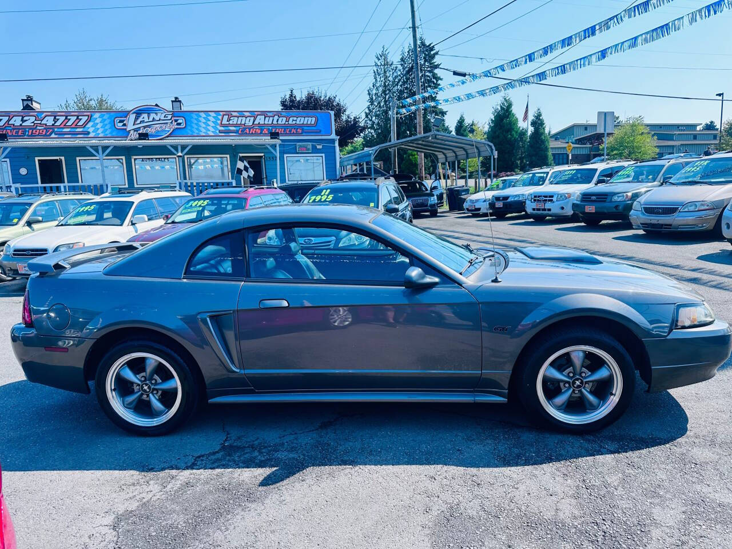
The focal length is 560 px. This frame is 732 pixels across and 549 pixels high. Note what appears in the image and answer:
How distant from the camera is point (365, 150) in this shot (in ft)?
87.9

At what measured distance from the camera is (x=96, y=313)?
3.72m

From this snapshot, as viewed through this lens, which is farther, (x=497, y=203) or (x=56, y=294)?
(x=497, y=203)

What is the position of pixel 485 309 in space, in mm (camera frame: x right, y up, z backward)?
(746, -220, -3488)

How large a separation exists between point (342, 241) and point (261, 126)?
78.4 ft

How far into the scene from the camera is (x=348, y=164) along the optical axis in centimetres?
3416

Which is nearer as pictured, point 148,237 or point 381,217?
point 381,217

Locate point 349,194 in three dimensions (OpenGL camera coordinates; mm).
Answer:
(-308, 1509, -10555)

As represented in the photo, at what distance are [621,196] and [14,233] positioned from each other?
13957 mm

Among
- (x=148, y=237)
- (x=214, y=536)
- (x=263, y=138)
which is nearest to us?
(x=214, y=536)

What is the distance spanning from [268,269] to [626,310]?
7.58 ft

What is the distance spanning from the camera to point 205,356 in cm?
367

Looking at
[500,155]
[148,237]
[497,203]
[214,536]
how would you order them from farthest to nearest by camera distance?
[500,155] → [497,203] → [148,237] → [214,536]

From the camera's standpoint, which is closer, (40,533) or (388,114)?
(40,533)

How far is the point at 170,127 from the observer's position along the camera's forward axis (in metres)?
25.1

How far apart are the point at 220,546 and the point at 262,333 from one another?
1329 mm

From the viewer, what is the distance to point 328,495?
303cm

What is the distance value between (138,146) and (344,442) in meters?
23.6

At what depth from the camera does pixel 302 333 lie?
3588 millimetres

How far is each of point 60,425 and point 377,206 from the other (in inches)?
273

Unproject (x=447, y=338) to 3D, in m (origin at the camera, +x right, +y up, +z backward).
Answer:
(0.51, -0.41, -3.52)

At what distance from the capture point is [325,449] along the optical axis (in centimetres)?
355

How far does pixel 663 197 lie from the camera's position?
39.3ft
